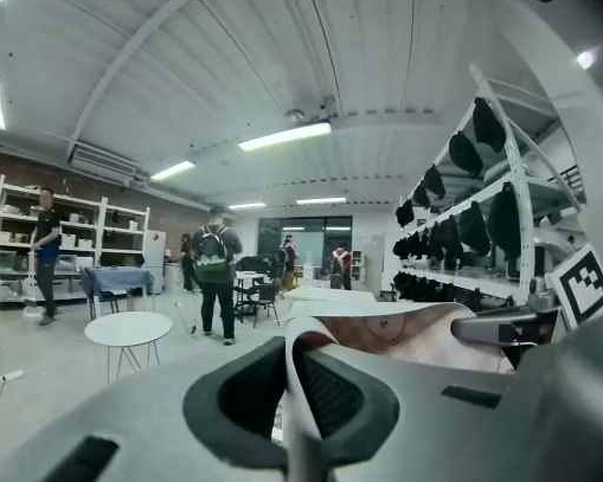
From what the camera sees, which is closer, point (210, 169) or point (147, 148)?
point (147, 148)

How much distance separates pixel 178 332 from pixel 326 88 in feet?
11.182

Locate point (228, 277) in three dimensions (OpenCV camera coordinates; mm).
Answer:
(-872, 437, 1973)

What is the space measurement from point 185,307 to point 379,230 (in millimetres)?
5021

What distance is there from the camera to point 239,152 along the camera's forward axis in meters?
2.745

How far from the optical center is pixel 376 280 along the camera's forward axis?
178.85 inches

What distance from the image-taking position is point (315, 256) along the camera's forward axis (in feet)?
16.250

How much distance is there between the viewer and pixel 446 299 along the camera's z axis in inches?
30.15

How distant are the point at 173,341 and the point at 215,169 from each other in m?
3.149

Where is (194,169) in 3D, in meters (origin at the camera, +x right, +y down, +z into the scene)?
(-2.156, -1.501, 3.159)

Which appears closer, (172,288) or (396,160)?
(396,160)

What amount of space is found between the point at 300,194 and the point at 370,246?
7.714ft

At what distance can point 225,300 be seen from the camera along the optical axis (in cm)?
196.9

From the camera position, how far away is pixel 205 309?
1.949 metres

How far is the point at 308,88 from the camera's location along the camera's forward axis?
1633 millimetres

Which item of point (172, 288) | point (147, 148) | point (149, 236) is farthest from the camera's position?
point (172, 288)

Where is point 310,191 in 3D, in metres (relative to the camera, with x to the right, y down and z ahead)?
(0.247, -1.255, 4.421)

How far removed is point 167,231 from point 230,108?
3.575m

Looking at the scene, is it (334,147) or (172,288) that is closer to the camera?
(334,147)

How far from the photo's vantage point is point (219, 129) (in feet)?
7.203

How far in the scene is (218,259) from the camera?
188.8 cm

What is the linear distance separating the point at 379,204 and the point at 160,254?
585.4 cm

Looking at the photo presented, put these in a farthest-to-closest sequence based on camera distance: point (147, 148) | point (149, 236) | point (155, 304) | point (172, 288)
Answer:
point (172, 288), point (149, 236), point (155, 304), point (147, 148)
